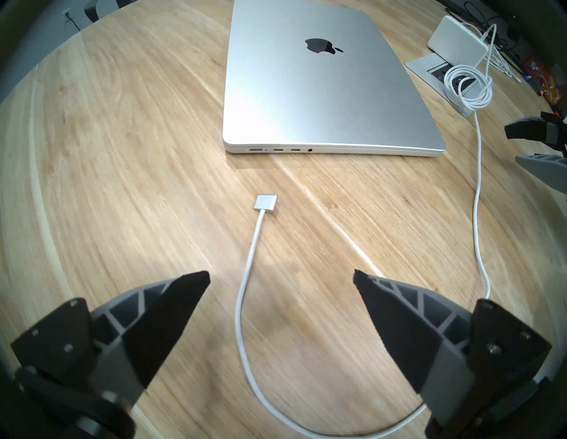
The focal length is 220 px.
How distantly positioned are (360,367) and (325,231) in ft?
0.333

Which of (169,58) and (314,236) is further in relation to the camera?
(169,58)

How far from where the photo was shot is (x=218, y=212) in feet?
0.543

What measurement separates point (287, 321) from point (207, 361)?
0.058 metres

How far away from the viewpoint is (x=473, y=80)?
0.303 meters

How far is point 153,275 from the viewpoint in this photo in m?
0.144

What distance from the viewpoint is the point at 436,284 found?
0.165 meters

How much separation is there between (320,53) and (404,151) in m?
0.151

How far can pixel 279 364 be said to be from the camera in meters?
0.134

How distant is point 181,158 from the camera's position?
0.587ft

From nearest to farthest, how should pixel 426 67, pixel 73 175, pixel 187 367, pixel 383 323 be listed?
pixel 383 323 → pixel 187 367 → pixel 73 175 → pixel 426 67

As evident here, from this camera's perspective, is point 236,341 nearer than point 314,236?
Yes

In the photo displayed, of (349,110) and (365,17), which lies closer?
(349,110)

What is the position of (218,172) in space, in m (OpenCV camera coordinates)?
(-0.053, -0.038, 0.178)

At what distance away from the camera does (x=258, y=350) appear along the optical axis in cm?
13.6

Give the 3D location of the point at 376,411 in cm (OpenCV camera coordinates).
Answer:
(6.7, 13.7, 12.7)

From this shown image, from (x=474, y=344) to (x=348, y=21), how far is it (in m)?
0.407

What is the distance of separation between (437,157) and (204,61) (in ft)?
0.937

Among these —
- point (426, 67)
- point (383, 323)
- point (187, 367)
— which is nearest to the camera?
point (383, 323)

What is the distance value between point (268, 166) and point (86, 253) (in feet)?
0.531

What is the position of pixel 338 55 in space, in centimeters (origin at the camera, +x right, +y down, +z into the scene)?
(6.7, -19.2, 23.2)

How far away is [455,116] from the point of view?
0.820 ft

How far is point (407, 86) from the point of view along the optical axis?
0.228 m
